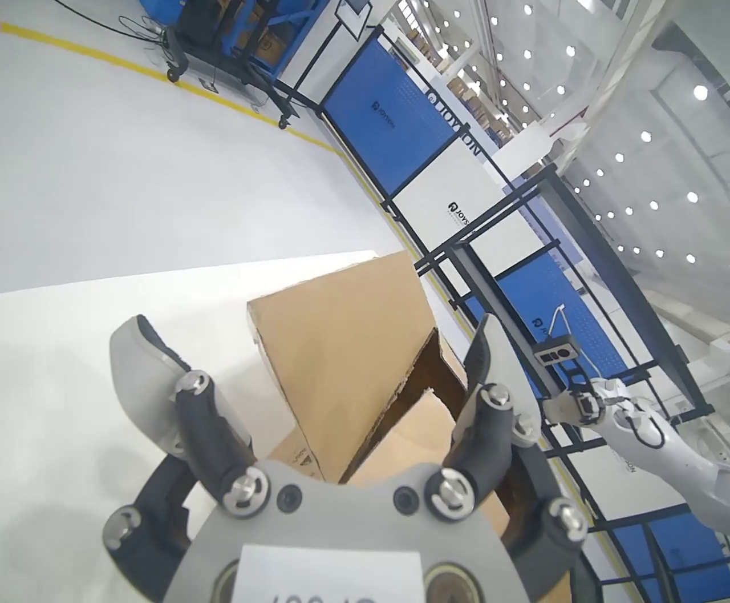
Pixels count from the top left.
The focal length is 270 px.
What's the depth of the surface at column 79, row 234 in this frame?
Approx. 825 mm.

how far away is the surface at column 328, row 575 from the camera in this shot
Approx. 44 mm.

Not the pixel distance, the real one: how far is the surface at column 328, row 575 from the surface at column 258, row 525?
Approx. 17 mm.

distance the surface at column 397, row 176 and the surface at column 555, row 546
Approx. 3379 mm.

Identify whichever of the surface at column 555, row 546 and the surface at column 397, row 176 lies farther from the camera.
The surface at column 397, row 176.

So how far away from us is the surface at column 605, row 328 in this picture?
Approx. 2417 mm.

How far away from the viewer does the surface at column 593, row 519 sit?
Approx. 2498 mm.

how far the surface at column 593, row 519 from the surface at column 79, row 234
Approx. 4454 mm.

